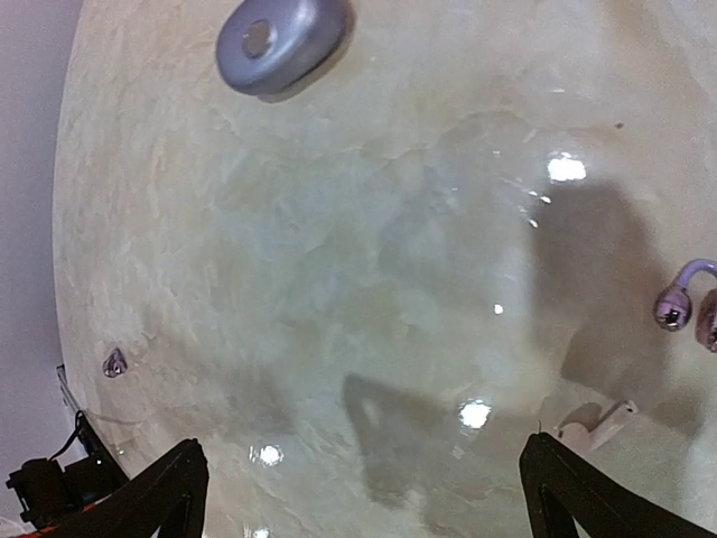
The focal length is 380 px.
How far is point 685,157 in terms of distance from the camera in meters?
0.08

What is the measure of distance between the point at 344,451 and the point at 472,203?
5.02 inches

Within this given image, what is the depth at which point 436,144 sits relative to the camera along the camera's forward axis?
5.01 inches

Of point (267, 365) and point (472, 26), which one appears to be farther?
point (267, 365)

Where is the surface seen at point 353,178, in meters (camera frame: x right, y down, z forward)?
(-0.003, -0.035, 0.147)

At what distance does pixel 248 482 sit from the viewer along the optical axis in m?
0.22

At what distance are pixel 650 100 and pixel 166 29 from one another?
0.924ft

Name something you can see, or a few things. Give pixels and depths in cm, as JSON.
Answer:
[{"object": "small whitish earbud", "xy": [606, 429], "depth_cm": 10.6}, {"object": "dark earbud", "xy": [114, 362], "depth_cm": 29.7}]

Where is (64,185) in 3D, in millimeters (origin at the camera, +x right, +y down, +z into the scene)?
(-351, -98, 353)

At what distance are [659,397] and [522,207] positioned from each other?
8.1cm

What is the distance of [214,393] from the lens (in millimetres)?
220

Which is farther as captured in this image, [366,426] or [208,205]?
[208,205]

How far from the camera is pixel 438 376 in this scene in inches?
5.47

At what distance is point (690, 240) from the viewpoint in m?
0.09

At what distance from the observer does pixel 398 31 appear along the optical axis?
0.417 ft

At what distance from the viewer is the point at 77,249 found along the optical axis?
0.34 metres

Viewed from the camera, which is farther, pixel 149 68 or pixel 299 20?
pixel 149 68

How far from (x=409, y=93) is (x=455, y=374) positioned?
0.10 m
